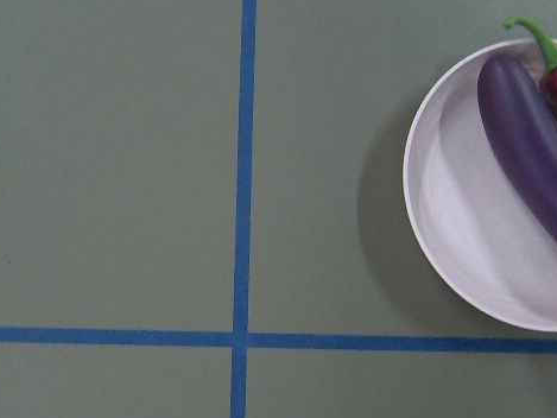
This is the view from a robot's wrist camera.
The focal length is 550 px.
Estimate how far from the lens the spot at (440, 359) is.
1: 0.381 m
2: 0.691 m
3: 0.210 m
Answer: 1
Give me the depth of the spot at (75, 107).
1: 0.172 m
2: 0.080 m
3: 0.038 m
4: 0.369 m
Answer: 4
Checking: how far is the spot at (94, 121) from my camera right now?
1: 0.086 m
2: 0.178 m
3: 0.768 m
4: 0.370 m
Answer: 4
Compute the depth of the spot at (248, 409) in camera coordinates.
1: 0.545 m
2: 0.238 m
3: 0.360 m
Answer: 3
Work out how far the spot at (75, 107) is from the spot at (208, 232).
1: 0.070 m
2: 0.124 m
3: 0.217 m
4: 0.040 m
Answer: 2
What depth does the camera see the spot at (531, 371) at?
1: 0.219 m
2: 0.123 m
3: 0.388 m
Answer: 3
